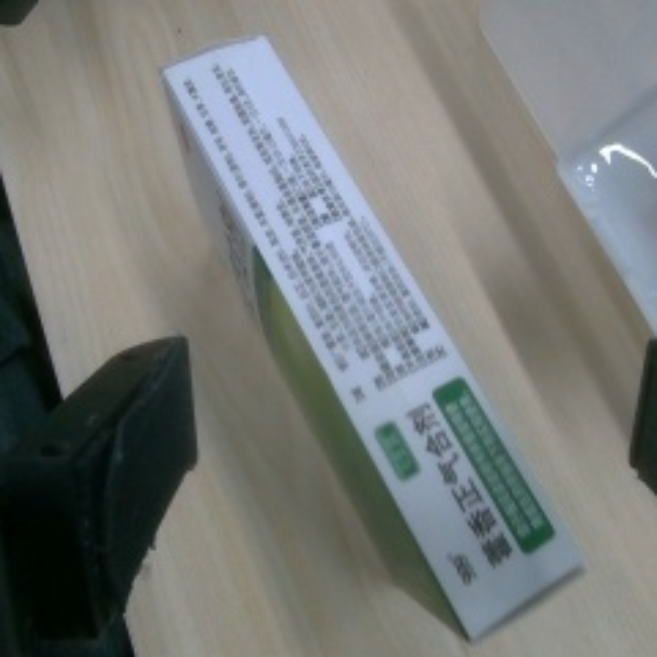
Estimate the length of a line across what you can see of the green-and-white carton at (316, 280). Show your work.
Physical size ≈ 14.0 cm
Endpoints: (184, 60), (515, 612)
Size in the image = √((515 − 184)² + (612 − 60)²) = 644 px
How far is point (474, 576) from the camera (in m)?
0.111
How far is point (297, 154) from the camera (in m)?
0.135
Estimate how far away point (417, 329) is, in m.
0.126
